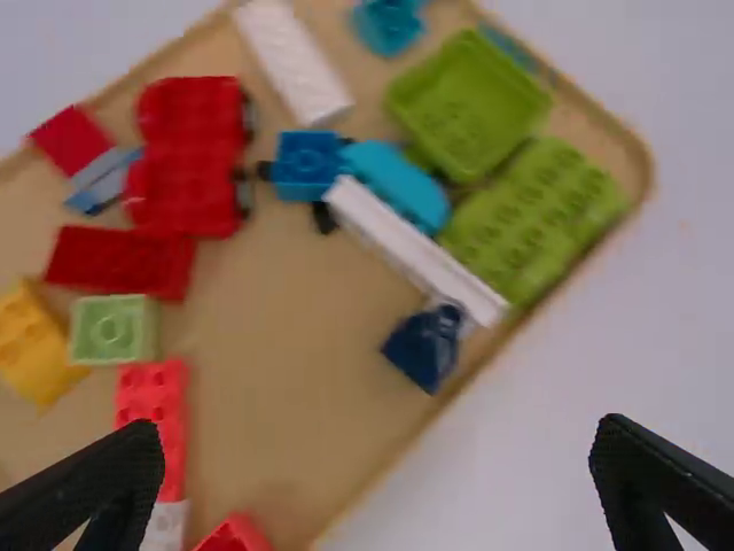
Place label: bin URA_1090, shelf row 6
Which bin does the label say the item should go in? Bin URA_1090
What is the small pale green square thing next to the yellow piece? A toy building block
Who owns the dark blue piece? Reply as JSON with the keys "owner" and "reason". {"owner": null, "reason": "The photo can't show who owns it."}
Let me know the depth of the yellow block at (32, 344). 21.4 centimetres.
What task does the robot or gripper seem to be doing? It seems to be picking up or sorting toy building blocks in a tray.
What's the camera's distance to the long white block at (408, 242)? 21.0 centimetres.
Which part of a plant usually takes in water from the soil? The roots
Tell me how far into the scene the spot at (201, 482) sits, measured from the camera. 21.7 centimetres.
